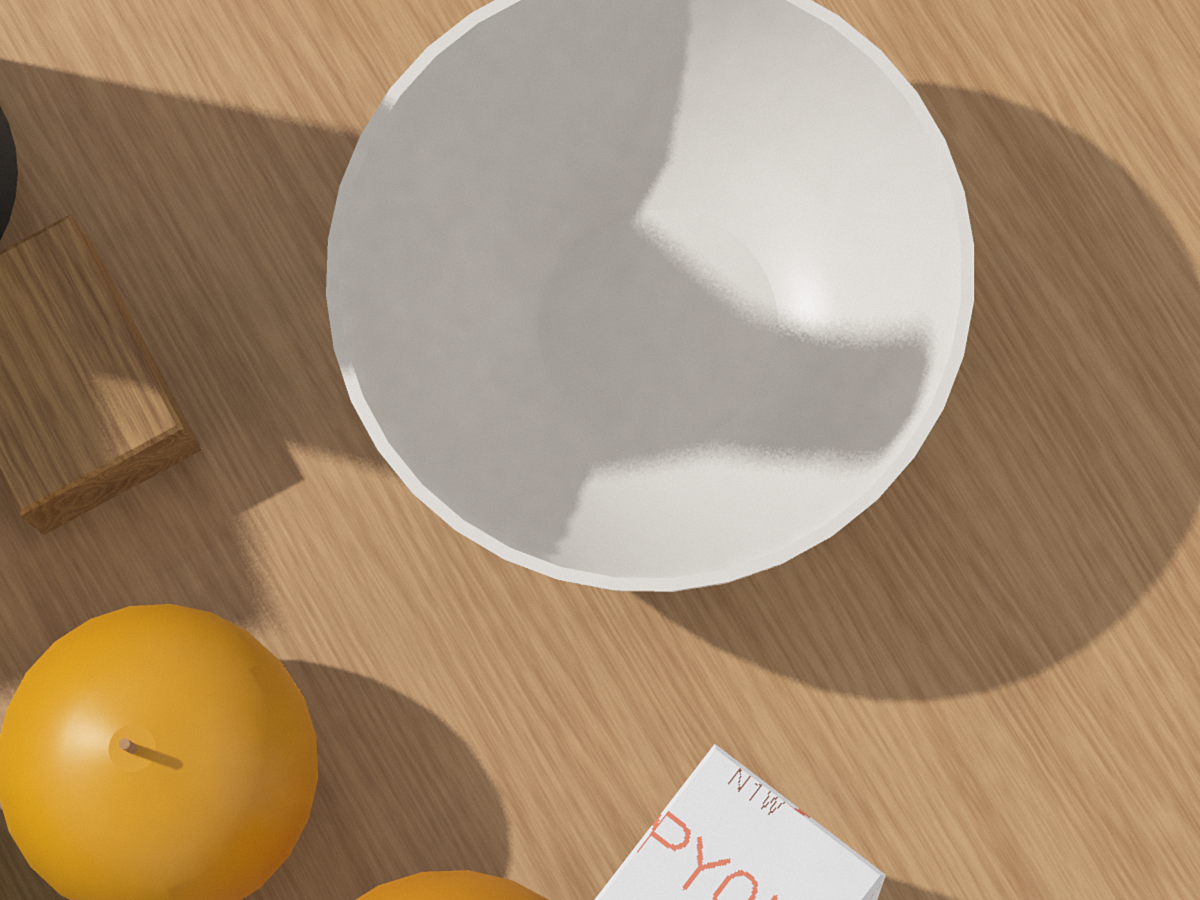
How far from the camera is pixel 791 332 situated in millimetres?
925

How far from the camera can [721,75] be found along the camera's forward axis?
3.006 ft

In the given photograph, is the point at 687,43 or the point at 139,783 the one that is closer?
the point at 139,783

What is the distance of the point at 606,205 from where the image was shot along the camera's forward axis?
93.4cm

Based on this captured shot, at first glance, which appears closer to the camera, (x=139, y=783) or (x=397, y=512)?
(x=139, y=783)

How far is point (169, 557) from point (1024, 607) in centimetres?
21.3

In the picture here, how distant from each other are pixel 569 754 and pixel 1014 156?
0.615 feet

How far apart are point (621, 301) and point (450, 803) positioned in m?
0.132

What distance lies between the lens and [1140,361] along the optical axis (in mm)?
924

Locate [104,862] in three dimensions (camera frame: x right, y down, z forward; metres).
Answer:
(-0.114, 0.095, 0.853)

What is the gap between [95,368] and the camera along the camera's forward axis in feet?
2.971

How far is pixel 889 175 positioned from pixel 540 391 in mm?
103

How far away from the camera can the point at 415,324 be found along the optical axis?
2.988 feet

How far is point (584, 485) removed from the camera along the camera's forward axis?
0.916 metres

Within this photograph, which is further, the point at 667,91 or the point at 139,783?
the point at 667,91

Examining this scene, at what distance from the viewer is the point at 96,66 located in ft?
3.124

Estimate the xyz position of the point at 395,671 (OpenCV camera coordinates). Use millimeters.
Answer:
(-51, 55, 919)
